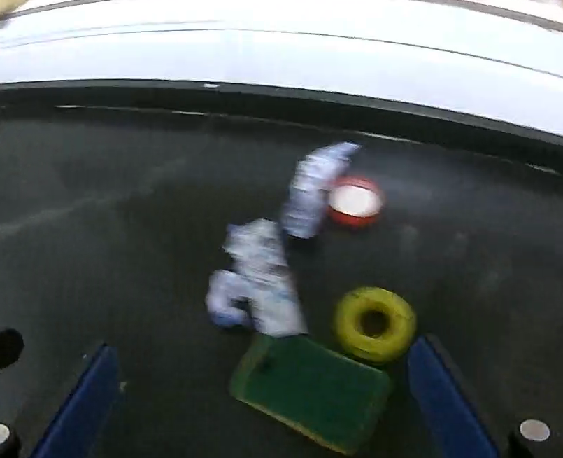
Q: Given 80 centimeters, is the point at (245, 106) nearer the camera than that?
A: yes
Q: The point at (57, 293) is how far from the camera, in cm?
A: Roughly 39.2 centimeters from the viewpoint.
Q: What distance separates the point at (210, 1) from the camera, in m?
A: Around 0.412 meters.
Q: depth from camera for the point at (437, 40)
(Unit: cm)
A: Roughly 37.4 centimeters from the viewpoint.
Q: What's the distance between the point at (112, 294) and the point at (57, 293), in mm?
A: Around 67 millimeters, point to point.
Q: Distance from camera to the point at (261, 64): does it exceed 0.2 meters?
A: yes
